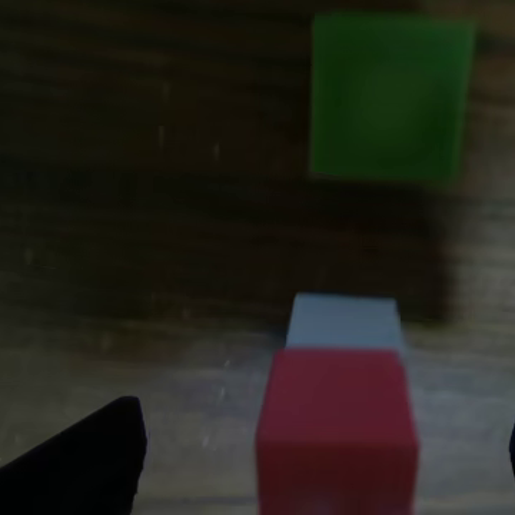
Input: How far forward must the end effector still travel before its fingertips draw even with the pale grey block?
Output: 0.8 inches.
Input: How should the TCP move vertically in its camera image, up or down, to point straight at the green cube at pixel (391, 57)?
Output: Up.
Input: Approach-axis distance from fingertips to the green cube at pixel (391, 57), please.
Output: 0.5 inches.
Input: Tell me if the tool tip is pointed at the pale grey block with no more than 1 inch of miss. Return a boolean.
Output: True
Input: camera to the red cube at pixel (336, 438) distance pls
Output: 2.8 inches.
